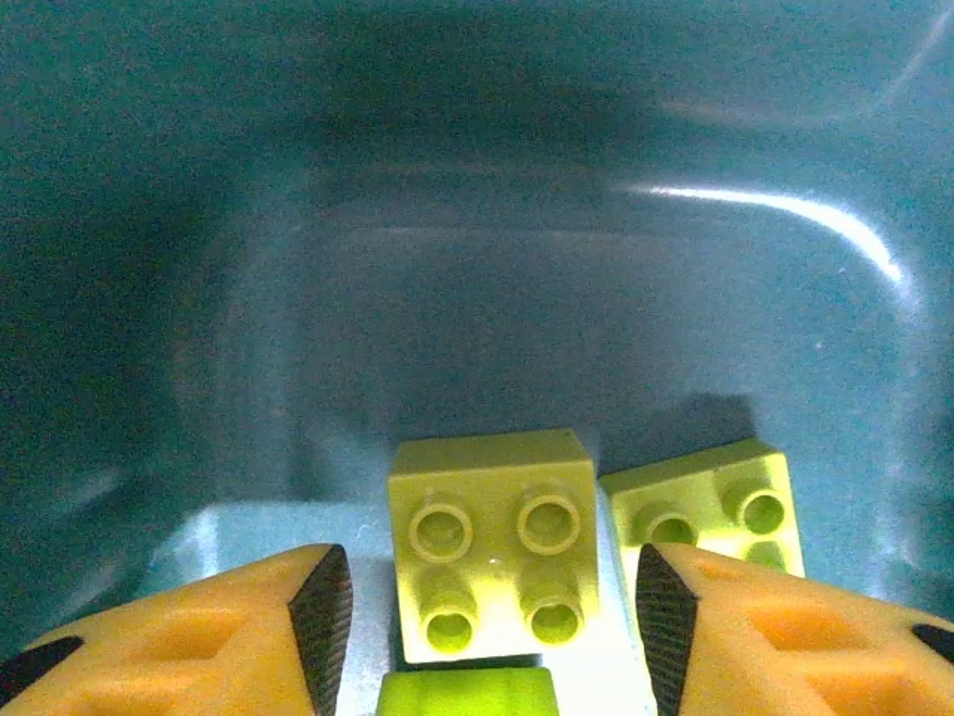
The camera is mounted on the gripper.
[INFO] the green lego located at (x=471, y=692) in-plane TCP correction (mm): left by 4 and down by 25
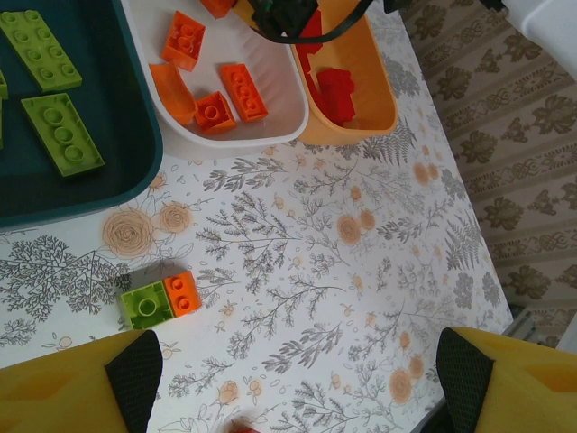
[INFO] the dark teal tub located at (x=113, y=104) in-plane TCP correction (mm): left by 152 and up by 30
